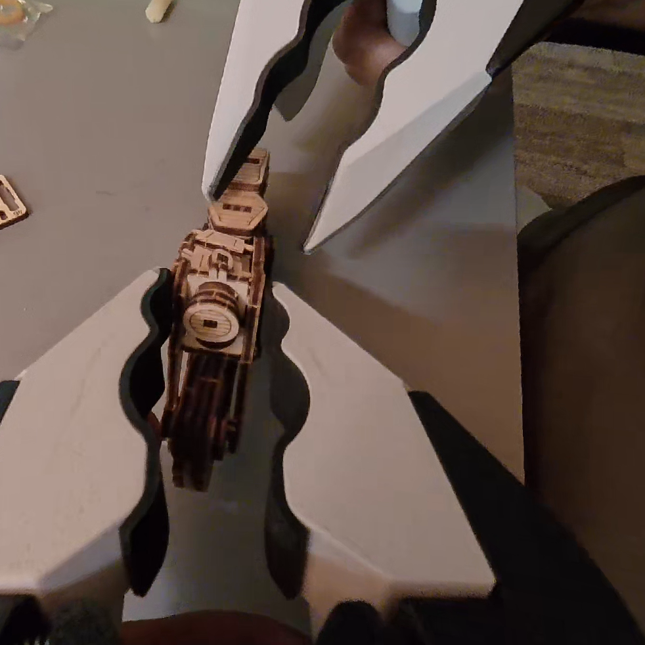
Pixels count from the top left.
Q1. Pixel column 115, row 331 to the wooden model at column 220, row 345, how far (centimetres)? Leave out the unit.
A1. 3.0

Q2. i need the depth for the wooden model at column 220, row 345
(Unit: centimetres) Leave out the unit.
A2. 12.8

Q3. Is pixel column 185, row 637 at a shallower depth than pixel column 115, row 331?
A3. No

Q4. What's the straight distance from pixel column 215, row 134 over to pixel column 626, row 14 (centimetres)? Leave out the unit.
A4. 25.4

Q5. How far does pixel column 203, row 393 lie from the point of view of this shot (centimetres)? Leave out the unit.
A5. 12.9

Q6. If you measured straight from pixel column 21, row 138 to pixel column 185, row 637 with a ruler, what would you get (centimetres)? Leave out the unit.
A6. 22.6

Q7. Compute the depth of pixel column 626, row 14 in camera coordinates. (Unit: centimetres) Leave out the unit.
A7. 30.3

